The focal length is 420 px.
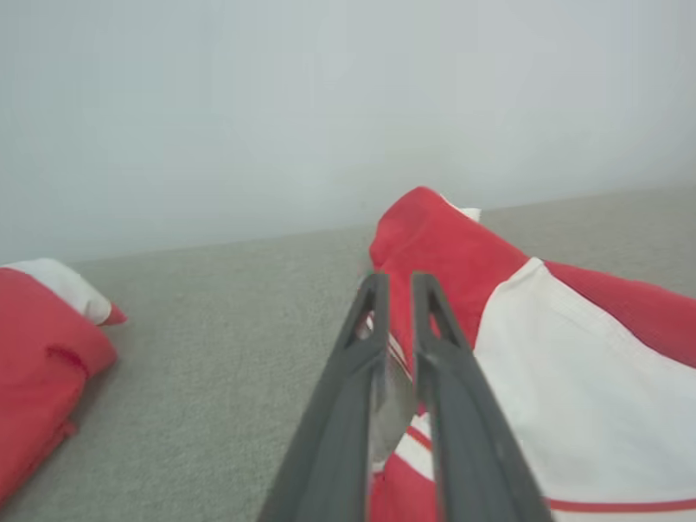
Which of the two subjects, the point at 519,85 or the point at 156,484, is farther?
the point at 519,85

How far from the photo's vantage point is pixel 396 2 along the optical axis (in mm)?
428

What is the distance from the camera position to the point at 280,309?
0.276m

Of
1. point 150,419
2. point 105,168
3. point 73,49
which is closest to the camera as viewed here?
point 150,419

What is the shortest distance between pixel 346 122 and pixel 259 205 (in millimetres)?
141

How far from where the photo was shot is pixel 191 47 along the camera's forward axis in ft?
1.371

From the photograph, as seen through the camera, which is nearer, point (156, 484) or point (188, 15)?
point (156, 484)

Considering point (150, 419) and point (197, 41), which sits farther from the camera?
point (197, 41)

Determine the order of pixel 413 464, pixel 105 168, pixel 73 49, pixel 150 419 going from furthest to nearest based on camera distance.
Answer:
pixel 105 168 → pixel 73 49 → pixel 150 419 → pixel 413 464

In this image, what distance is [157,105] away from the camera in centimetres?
43.9

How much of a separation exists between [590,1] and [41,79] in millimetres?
579

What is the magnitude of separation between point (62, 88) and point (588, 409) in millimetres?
501

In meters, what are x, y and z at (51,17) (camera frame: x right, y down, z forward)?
(-0.261, -0.215, 0.386)

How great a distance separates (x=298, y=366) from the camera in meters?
0.235

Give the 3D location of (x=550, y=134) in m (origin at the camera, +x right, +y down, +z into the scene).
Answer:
(0.268, -0.168, 0.538)

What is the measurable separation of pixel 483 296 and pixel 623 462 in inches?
3.71

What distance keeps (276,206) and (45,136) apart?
0.773ft

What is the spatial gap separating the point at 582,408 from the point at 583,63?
0.482m

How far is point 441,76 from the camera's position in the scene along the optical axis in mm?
475

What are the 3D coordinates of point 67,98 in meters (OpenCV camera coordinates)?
(-0.267, -0.156, 0.420)

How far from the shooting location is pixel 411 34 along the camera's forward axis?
446 mm

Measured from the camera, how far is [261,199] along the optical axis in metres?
0.511

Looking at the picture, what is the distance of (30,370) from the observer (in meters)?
0.191
